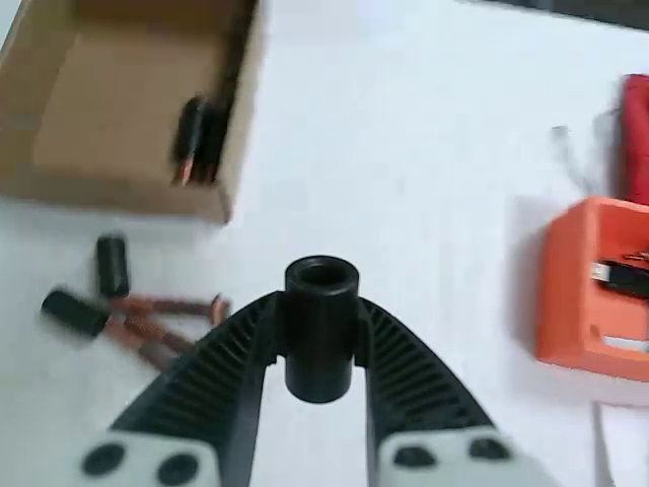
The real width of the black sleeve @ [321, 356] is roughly 1 in.
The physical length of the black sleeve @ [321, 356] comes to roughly 2 in.
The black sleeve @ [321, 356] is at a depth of 5 in.
